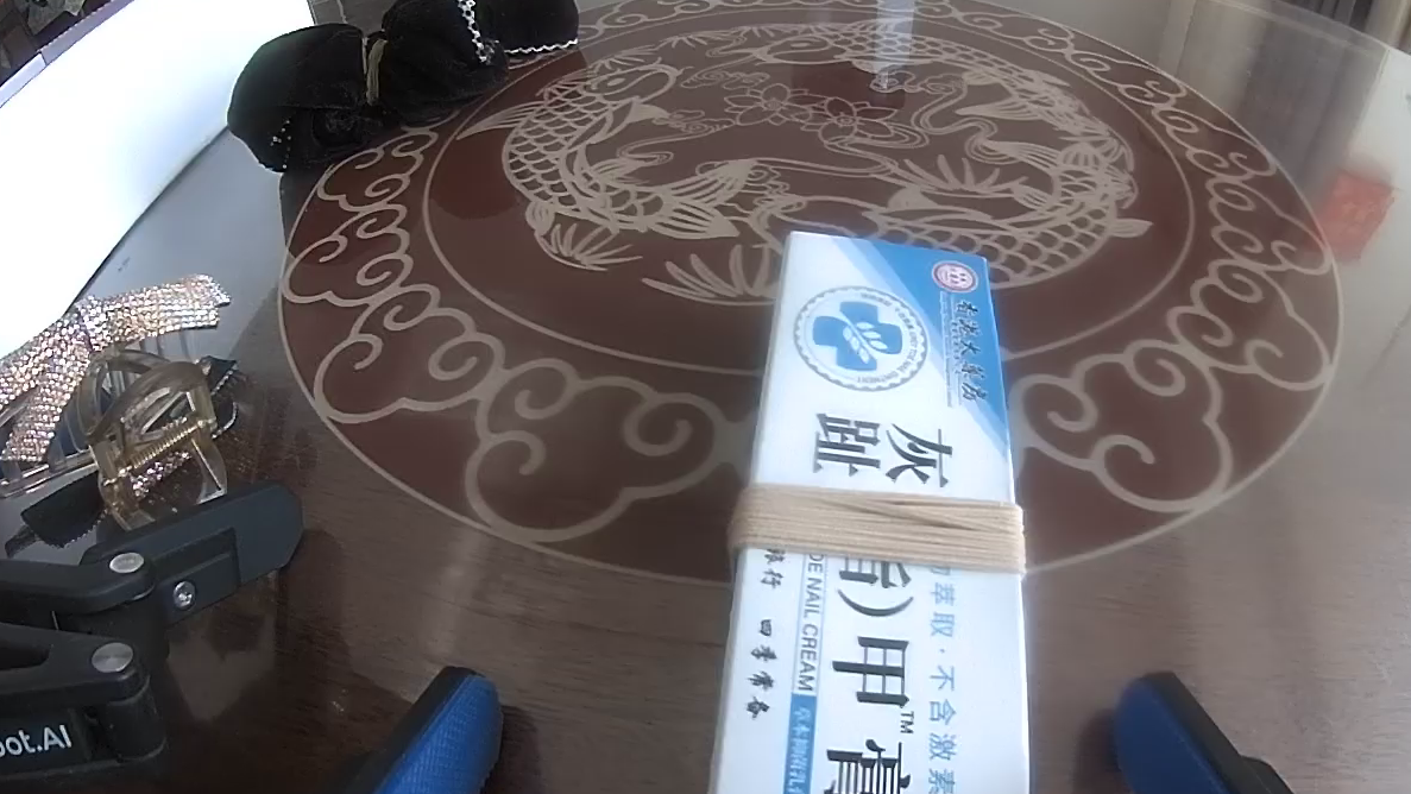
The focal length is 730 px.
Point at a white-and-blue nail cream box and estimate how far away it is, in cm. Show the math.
Pixel: (880, 626)
Edges: (725, 650), (1027, 679)
Apparent size = sqrt((1027 - 725)^2 + (679 - 650)^2) = 303 px
Physical size: about 4.1 cm
Distance from the camera = focal length * physical size / apparent size = 730 * 4.1 / 303 = 9.9 cm
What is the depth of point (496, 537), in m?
0.14
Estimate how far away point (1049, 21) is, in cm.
30.1
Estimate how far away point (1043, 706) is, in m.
0.12
